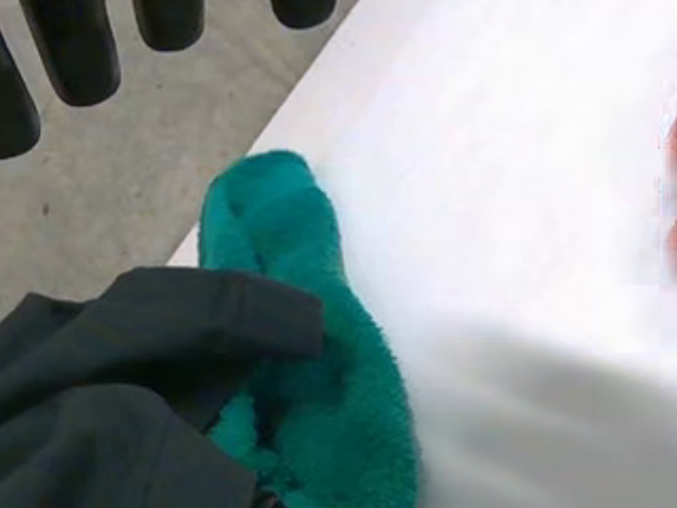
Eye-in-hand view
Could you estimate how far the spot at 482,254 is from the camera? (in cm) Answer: Approx. 33.2 centimetres
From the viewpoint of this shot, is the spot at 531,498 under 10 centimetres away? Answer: No
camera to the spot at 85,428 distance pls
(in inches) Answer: Approx. 9.9 inches
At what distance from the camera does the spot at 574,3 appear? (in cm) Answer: Approx. 40.7 centimetres
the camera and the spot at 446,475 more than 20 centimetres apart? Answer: Yes
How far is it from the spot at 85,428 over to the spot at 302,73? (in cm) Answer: Approx. 51.2 centimetres
